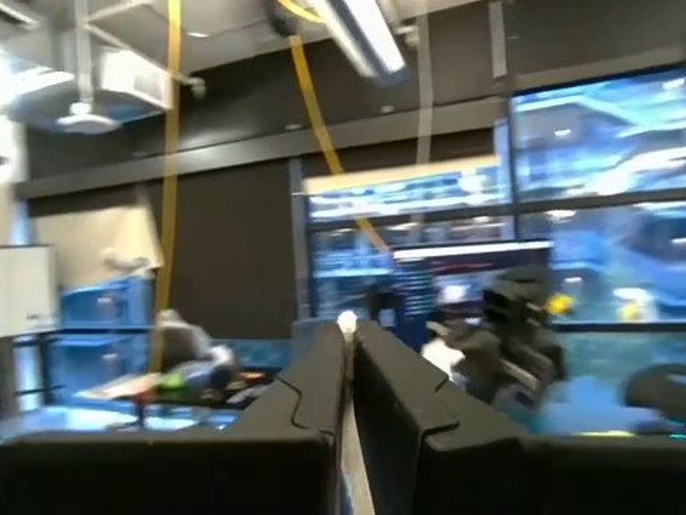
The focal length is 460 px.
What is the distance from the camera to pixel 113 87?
2.453 meters

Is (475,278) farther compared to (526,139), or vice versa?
(526,139)

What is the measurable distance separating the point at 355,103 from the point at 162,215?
1.668m

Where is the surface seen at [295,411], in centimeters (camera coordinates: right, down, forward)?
(-0.7, 2.1, 6.3)

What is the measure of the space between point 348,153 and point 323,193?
307 mm

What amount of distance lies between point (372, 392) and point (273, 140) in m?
3.192

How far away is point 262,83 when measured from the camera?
3.122 metres

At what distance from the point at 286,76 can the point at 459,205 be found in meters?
1.413

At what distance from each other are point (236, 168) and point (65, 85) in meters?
1.182

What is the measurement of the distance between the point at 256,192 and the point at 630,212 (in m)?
2.268

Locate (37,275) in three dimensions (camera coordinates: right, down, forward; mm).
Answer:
(-2518, 147, 3595)

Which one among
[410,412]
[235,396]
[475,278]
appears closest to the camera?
[410,412]

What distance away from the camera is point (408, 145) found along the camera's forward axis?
2.952 metres

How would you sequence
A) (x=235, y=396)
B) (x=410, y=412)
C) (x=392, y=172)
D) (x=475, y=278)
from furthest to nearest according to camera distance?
(x=392, y=172)
(x=235, y=396)
(x=475, y=278)
(x=410, y=412)

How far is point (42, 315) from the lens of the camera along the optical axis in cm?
362.8

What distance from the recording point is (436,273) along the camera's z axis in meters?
1.179

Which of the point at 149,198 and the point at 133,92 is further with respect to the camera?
the point at 149,198

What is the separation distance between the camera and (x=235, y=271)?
3.321m

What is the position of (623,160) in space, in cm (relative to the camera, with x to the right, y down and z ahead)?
(151.3, -52.2, 263.0)

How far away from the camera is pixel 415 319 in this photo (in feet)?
3.898

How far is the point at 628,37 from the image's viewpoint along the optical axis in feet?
8.280

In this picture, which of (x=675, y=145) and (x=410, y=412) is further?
(x=675, y=145)

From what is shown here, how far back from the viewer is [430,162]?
9.563 ft
